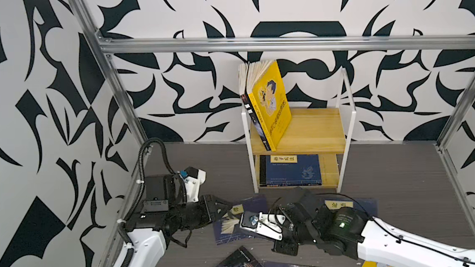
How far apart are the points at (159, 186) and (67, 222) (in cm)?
38.9
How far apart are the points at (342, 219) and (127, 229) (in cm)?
39.0
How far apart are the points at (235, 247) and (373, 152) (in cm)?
65.6
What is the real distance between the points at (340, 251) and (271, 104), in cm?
49.9
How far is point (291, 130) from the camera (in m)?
0.999
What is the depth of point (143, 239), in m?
0.551
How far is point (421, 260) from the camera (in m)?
0.479
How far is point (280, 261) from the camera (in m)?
0.924
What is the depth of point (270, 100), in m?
0.880
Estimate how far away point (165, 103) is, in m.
1.146
